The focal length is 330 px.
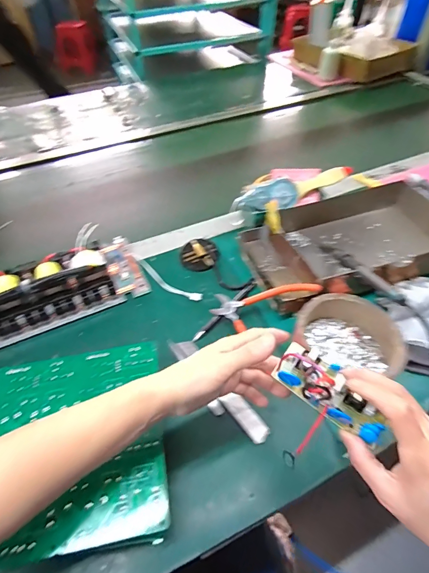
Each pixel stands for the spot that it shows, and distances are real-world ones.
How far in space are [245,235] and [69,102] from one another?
85.8 centimetres

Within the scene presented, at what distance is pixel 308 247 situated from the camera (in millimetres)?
570

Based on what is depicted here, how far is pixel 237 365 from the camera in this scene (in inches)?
10.98

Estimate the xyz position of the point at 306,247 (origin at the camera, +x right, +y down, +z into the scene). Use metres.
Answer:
(0.158, -0.069, 0.570)

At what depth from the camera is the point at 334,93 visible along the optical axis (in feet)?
3.60

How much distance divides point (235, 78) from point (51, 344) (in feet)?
3.92

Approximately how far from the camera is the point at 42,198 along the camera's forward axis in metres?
0.67

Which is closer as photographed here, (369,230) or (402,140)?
(369,230)

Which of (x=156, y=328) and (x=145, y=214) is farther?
(x=145, y=214)

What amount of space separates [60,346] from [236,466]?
279mm

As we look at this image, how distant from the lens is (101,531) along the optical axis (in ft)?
0.99

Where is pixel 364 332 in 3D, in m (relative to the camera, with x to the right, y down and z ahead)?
(0.211, 0.063, 0.484)

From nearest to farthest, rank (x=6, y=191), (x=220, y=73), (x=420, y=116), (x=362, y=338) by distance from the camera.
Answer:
1. (x=362, y=338)
2. (x=6, y=191)
3. (x=420, y=116)
4. (x=220, y=73)

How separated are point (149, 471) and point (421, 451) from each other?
0.23 m

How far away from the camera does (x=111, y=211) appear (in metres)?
0.69

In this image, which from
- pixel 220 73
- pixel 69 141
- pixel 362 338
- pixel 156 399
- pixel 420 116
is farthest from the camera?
pixel 220 73

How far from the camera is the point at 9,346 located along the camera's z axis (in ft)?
1.50

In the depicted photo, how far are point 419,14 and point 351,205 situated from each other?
0.96m

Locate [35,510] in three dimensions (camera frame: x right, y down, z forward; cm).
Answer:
(-13.3, 16.4, 25.4)

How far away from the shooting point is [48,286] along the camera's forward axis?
0.47 m

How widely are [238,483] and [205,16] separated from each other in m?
2.27

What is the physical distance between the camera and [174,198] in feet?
2.41

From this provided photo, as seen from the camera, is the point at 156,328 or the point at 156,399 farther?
the point at 156,328
